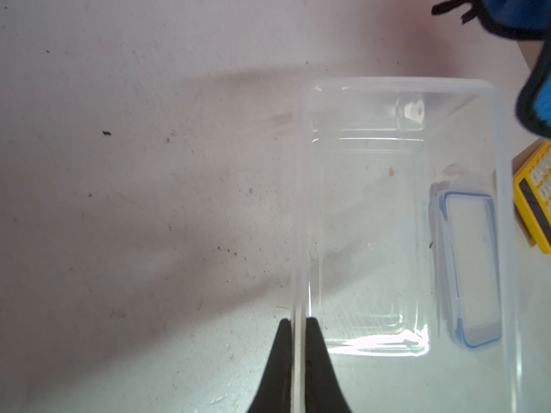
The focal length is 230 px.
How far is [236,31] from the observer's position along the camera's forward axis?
7.41 inches

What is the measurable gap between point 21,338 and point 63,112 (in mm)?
117

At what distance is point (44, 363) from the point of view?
12.9 centimetres

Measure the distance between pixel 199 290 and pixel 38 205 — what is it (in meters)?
0.10

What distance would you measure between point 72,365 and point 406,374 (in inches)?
8.34

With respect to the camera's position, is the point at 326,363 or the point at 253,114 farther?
the point at 253,114

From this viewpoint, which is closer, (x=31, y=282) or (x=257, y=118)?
(x=31, y=282)

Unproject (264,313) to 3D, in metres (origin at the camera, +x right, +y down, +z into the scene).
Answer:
(-0.007, 0.067, 0.158)

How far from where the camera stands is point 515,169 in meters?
0.25

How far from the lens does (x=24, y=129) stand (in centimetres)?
14.4

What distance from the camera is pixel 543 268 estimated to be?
237mm

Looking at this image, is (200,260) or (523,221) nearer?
(200,260)

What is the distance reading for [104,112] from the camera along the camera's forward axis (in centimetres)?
15.5

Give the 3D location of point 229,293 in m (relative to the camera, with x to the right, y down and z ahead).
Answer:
(-0.029, 0.053, 0.155)

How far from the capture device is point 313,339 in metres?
0.08

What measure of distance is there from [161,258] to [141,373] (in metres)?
0.06

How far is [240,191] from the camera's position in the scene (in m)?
0.17
